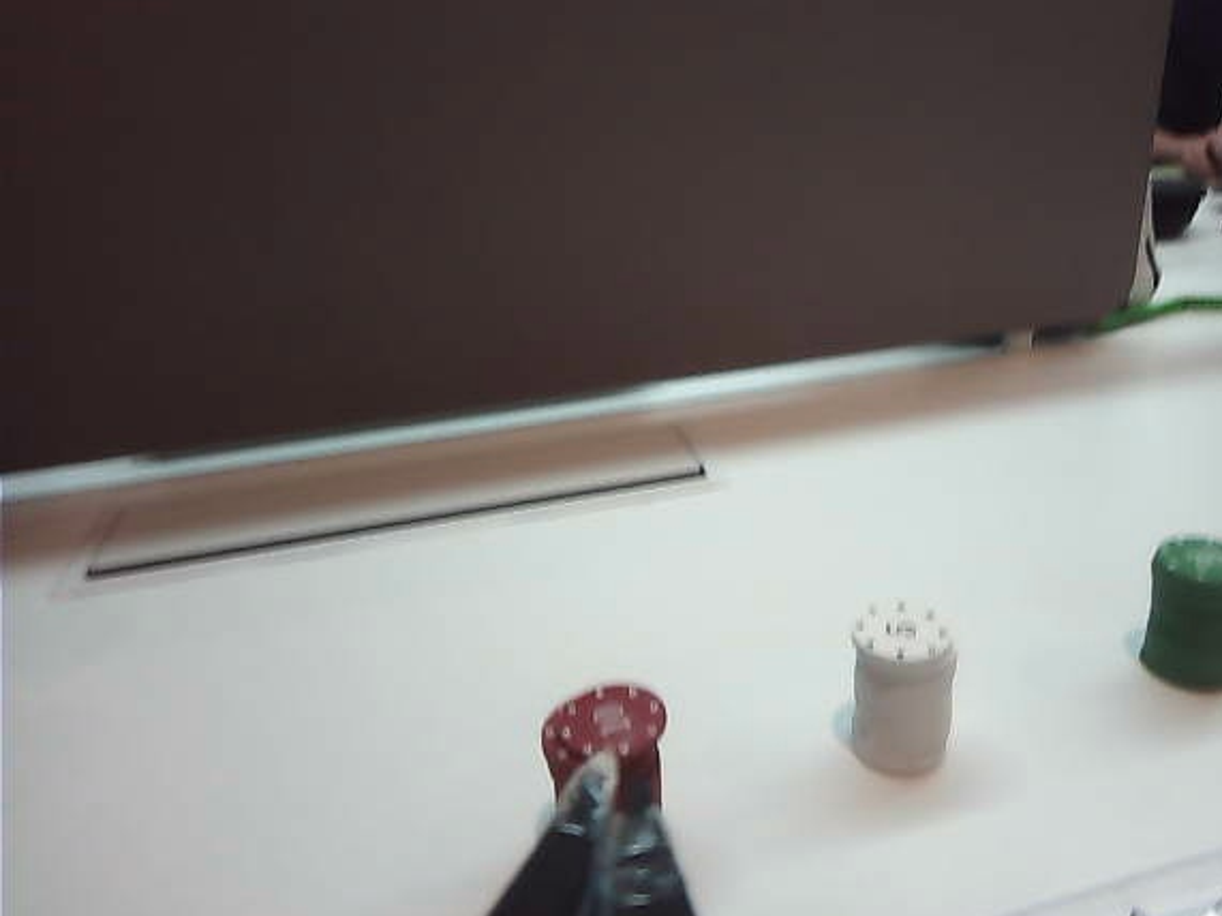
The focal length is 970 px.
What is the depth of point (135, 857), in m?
0.368
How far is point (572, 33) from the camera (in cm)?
63.1
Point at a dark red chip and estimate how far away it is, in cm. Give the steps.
Pixel: (615, 715)
Edges: (542, 736), (655, 743)
Apparent size = √((655 - 542)² + (743 - 736)²) = 113 px
Real size ≈ 4.1 cm
Distance = focal length · real size / apparent size = 970 · 4.1 / 113 = 35.2 cm
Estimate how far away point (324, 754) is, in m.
0.416
